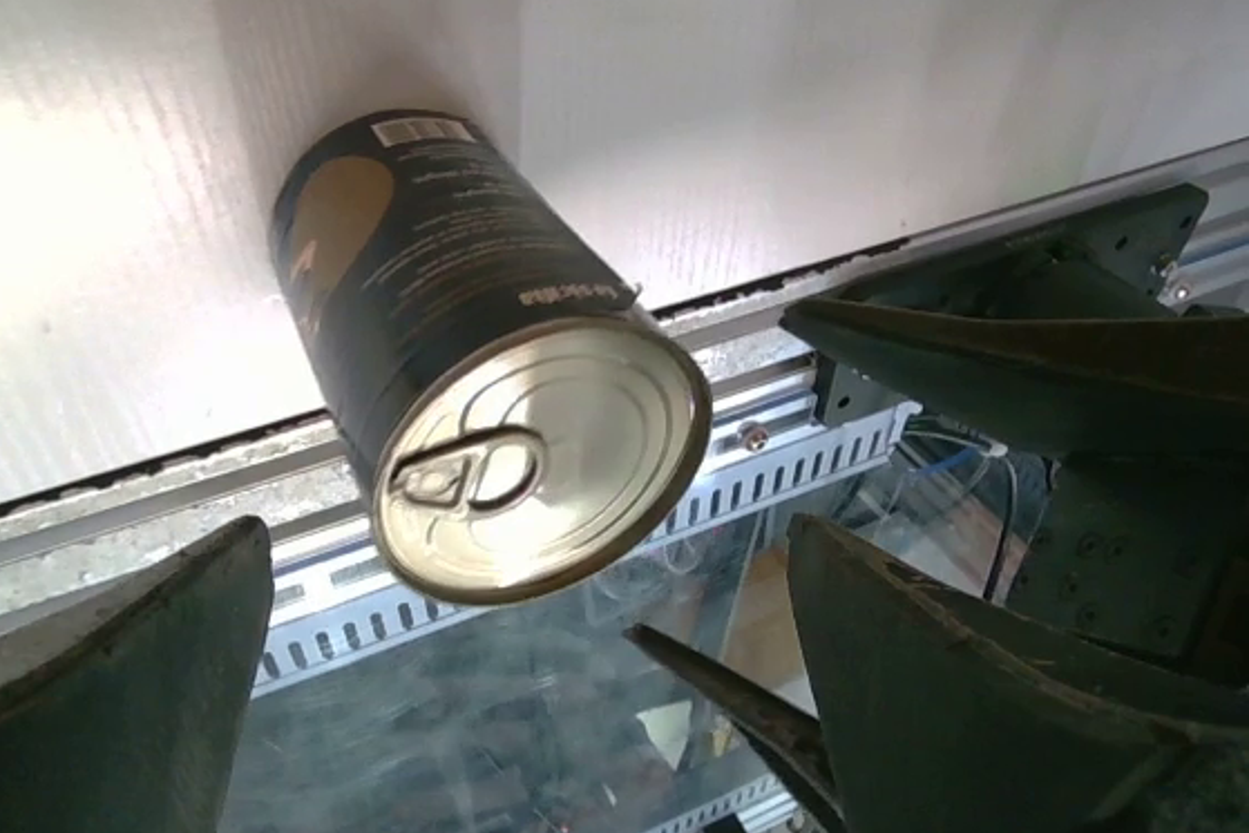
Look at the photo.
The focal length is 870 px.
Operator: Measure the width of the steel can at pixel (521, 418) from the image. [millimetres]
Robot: 66 millimetres
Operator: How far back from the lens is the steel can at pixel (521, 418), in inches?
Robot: 7 inches
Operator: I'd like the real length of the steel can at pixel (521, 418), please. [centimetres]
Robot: 13 centimetres
